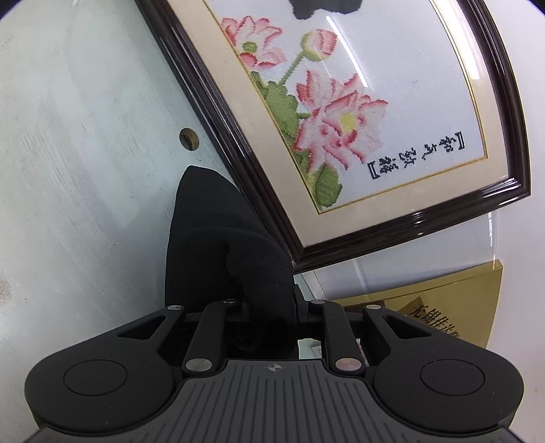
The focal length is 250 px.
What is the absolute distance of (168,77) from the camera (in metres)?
0.302

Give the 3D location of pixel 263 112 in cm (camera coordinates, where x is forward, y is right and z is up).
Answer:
(32.1, -1.4, 15.7)

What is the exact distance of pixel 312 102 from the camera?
11.85 inches

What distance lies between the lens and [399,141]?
300 millimetres

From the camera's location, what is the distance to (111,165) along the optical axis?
0.747 feet

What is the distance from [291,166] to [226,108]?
4.89 inches

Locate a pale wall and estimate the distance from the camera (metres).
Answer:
(85, 136), 0.201 metres

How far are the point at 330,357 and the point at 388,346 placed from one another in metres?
0.019

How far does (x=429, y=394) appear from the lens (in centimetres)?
4.3

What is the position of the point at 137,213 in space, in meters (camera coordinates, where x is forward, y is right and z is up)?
(0.250, -0.149, 0.017)

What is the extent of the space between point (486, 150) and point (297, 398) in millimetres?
404

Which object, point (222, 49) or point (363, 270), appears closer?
point (222, 49)

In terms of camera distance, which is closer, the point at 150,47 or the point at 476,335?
the point at 150,47

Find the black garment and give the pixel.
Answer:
(225, 245)

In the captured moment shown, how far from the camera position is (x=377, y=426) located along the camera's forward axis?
0.123 ft

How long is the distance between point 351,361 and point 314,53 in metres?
0.332

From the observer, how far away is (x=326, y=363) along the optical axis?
0.063 m

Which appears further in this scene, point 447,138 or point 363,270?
point 363,270

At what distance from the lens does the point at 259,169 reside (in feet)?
1.181
